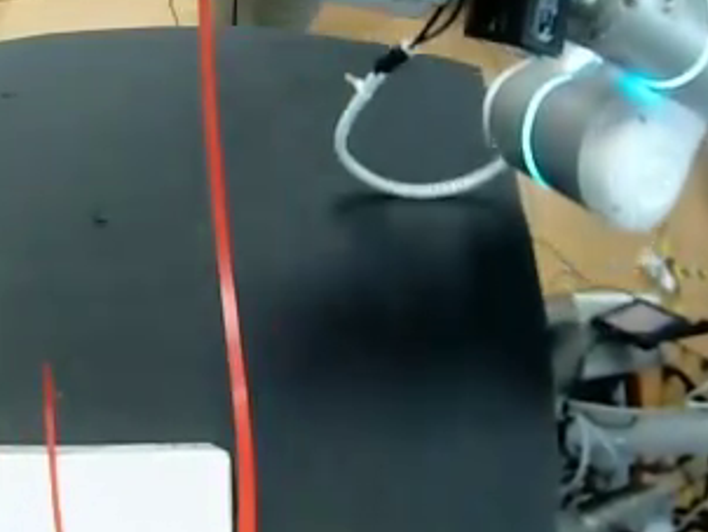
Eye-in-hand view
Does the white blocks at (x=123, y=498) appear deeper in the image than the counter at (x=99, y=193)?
no
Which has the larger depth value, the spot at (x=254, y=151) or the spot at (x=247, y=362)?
the spot at (x=254, y=151)
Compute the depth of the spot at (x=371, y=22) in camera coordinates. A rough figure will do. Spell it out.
one hundred seventy-two centimetres
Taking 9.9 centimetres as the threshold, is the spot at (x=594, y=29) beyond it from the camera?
yes
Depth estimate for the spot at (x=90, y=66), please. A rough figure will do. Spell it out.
forty-seven centimetres
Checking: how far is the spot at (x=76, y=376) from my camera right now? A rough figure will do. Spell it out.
thirty-seven centimetres
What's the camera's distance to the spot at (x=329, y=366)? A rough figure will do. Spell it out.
forty-six centimetres
